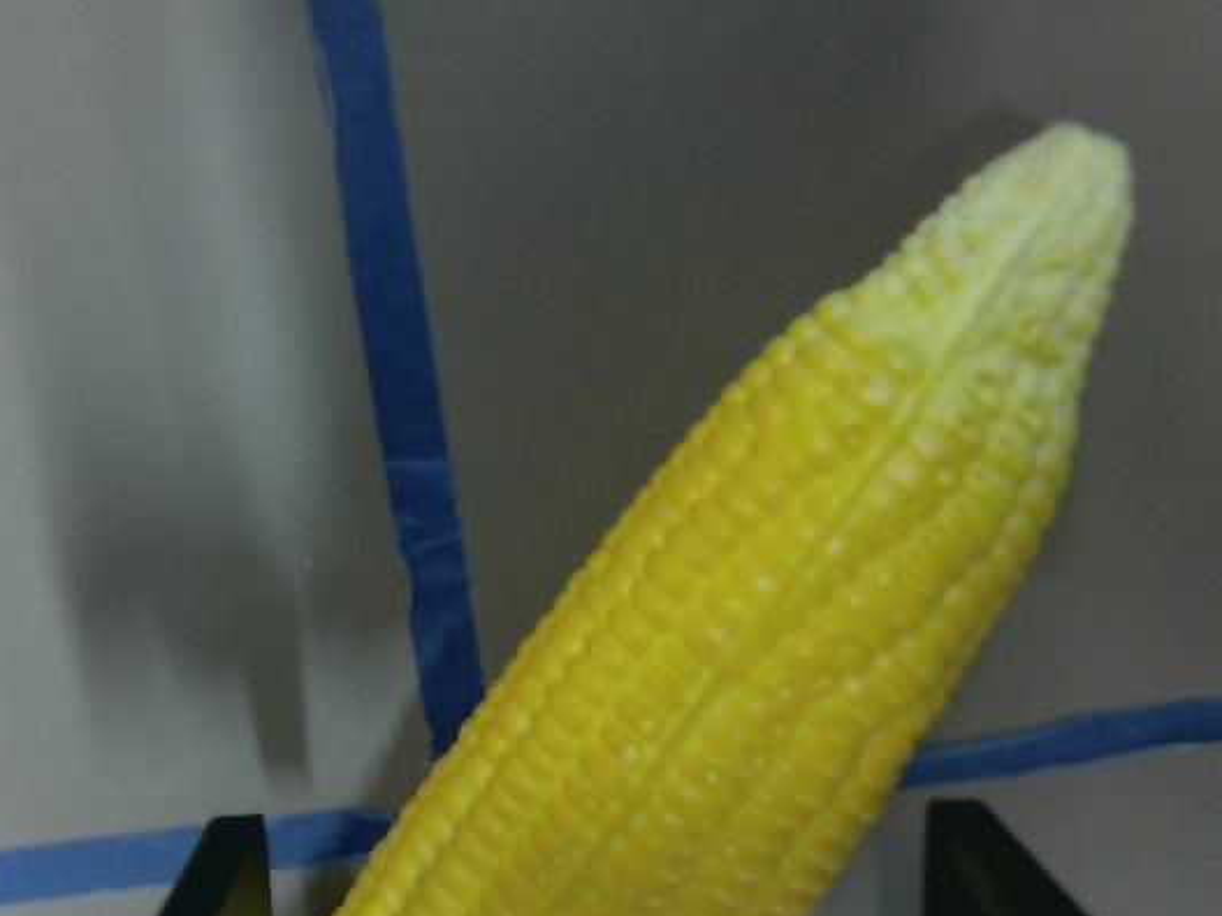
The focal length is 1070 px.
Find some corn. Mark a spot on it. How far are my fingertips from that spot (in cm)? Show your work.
Where the fingertips would meet: at (587, 831), depth: about 16.0 cm
Corn: at (666, 780), depth: about 12.9 cm
Ahead = object depth - fingertip depth = 12.9 - 16.0 = -3.1 cm
Right of the fingertips: about 0.7 cm
Down from the fingertips: about -1.8 cm
Straight-line distance = sqrt(ahead^2 + right^2 + down^2) = sqrt((-3.1)^2 + 0.7^2 + (-1.8)^2) = 3.7 cm
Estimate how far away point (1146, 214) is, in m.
0.158
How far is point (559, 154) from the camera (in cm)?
15.5
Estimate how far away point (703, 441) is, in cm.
13.6
